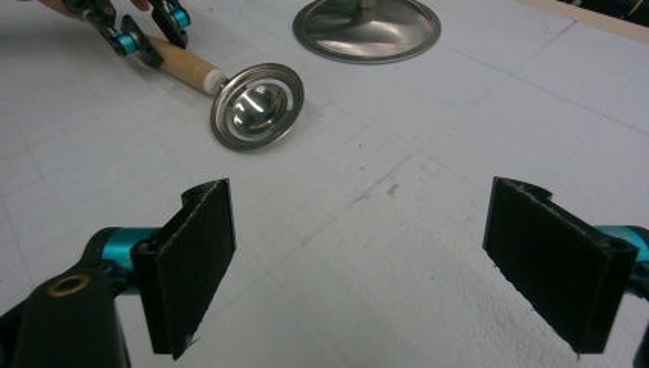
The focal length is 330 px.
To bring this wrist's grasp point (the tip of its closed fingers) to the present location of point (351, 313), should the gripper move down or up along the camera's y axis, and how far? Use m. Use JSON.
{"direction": "down", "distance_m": 0.054}

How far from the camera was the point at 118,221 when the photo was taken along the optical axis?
193 mm

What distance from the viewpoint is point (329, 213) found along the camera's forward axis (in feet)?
0.627

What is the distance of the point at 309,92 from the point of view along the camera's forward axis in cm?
26.5

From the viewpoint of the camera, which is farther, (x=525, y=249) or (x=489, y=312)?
(x=489, y=312)

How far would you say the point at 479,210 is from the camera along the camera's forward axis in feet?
0.618

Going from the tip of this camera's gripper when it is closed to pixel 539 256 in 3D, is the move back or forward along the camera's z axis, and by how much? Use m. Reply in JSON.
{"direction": "back", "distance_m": 0.032}

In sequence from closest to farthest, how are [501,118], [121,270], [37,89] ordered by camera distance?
[121,270]
[501,118]
[37,89]

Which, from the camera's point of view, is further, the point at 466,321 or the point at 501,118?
the point at 501,118

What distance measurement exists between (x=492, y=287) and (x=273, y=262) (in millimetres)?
109

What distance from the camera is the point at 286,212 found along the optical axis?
0.632ft

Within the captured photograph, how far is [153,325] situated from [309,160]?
0.161m

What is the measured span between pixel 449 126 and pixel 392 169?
0.060 metres

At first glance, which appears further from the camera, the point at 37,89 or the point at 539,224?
the point at 37,89

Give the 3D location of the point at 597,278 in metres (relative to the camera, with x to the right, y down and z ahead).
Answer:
(0.054, 0.019, 0.065)

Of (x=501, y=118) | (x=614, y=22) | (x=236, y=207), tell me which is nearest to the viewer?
(x=236, y=207)

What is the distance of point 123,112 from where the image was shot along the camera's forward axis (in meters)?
0.259

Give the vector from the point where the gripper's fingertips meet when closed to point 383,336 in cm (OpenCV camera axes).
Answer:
(1.8, 6.1, 3.5)

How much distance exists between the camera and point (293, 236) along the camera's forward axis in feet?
0.597

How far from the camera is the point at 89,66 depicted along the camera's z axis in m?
0.305

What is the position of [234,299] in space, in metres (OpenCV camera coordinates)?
(-0.043, 0.056, 0.161)

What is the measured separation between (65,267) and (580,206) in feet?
0.939

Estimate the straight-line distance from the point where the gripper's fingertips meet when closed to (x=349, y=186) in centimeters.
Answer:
9.2

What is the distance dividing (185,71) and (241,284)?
185 mm

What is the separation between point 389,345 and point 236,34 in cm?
31.1

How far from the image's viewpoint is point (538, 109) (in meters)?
0.242

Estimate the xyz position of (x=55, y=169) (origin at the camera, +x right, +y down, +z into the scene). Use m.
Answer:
(-0.181, -0.010, 0.223)
